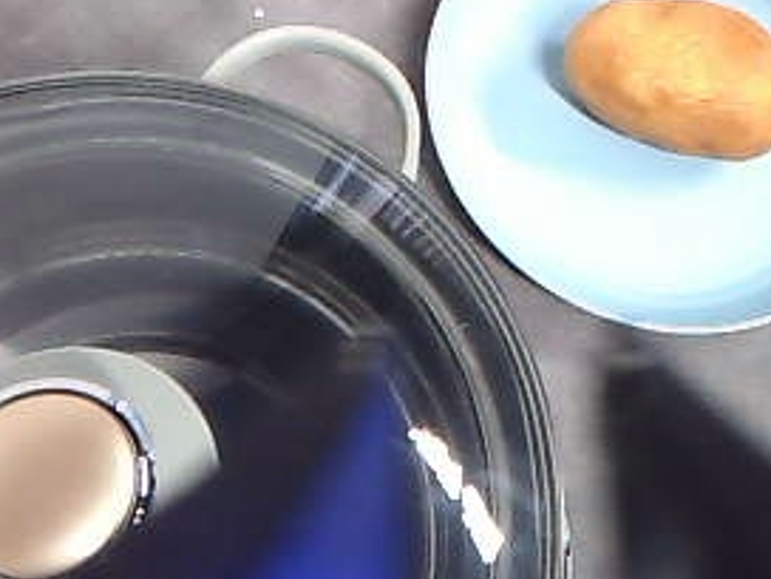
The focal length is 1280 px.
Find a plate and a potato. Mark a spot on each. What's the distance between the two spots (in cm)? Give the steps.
Plate: at (653, 236), depth ≈ 50.9 cm
Potato: at (684, 75), depth ≈ 48.2 cm
Difference in the image plane ≈ 6.4 cm
Depth difference = 50.9 − 48.2 = 2.7 cm
Straight-line distance = √(difference in the image plane² + depth difference²) = √(6.4² + 2.7²) = 6.9 cm
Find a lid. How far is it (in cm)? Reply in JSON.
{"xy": [4, 322], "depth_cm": 37.1}
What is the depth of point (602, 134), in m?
0.524
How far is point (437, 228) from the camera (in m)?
0.367
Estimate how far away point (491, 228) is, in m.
0.494
